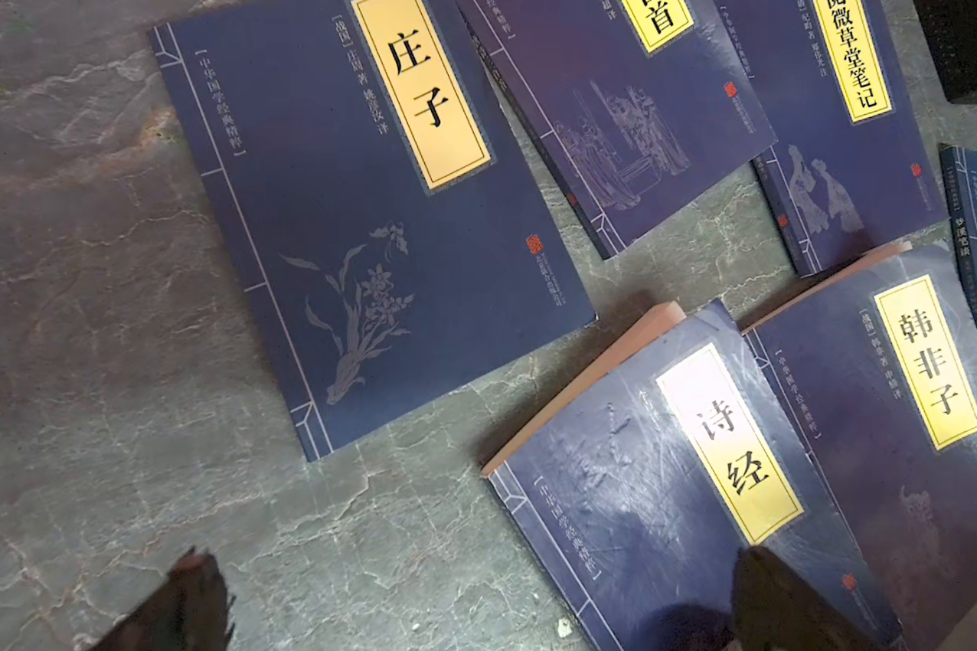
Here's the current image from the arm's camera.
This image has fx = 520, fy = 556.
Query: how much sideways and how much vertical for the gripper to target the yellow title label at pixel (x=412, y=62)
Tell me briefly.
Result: Just 3.1 cm left and 6.5 cm up.
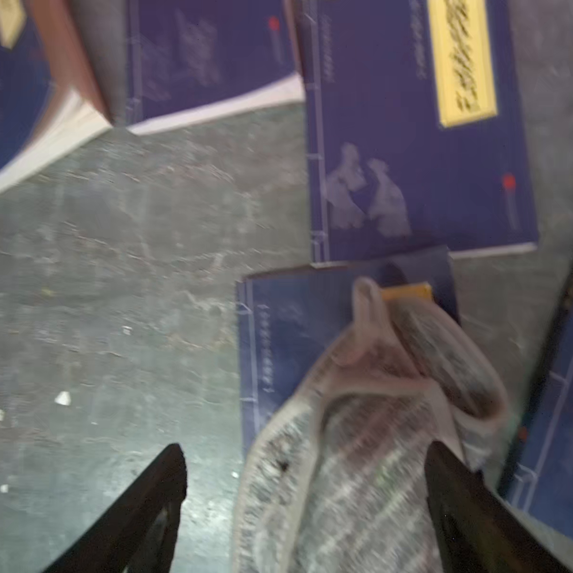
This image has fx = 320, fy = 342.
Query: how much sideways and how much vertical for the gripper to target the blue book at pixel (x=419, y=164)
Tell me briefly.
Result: Just 7.1 cm right and 6.0 cm up.
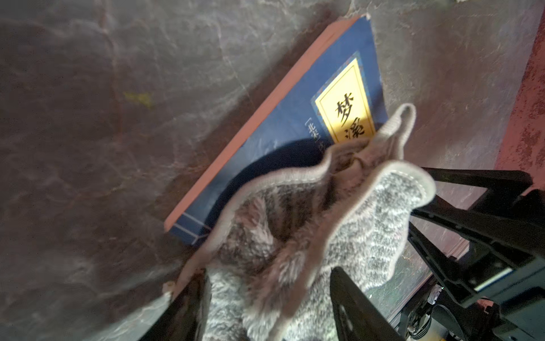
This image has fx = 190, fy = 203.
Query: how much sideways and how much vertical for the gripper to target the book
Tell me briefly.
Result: Just 2.7 cm right and 7.0 cm up.
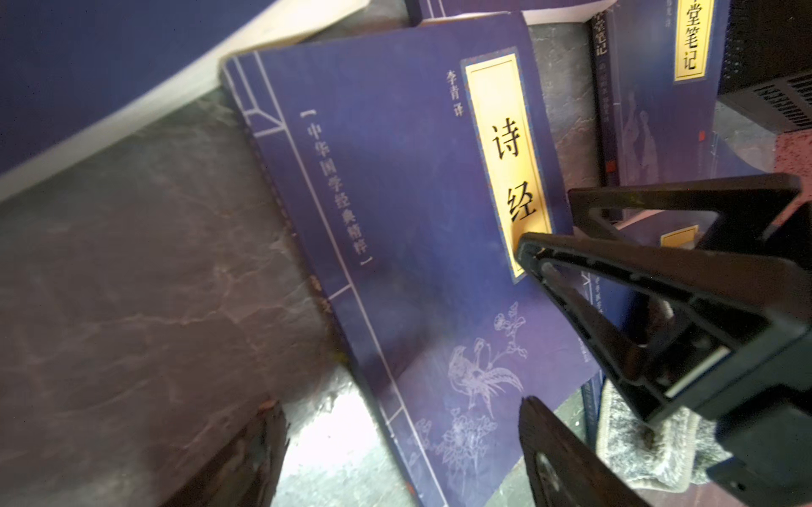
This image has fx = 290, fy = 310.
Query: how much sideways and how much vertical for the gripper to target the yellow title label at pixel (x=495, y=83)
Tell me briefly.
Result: Just 4.1 cm right and 9.3 cm up.
